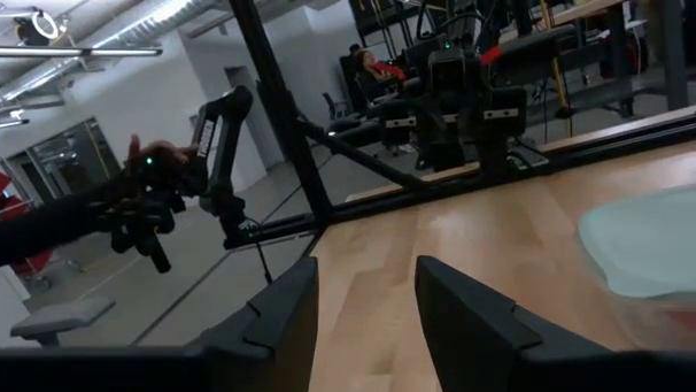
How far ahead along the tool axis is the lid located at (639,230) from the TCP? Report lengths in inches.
7.4 in
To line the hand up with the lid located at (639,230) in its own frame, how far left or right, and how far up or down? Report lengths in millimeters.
Right by 247 mm; down by 70 mm
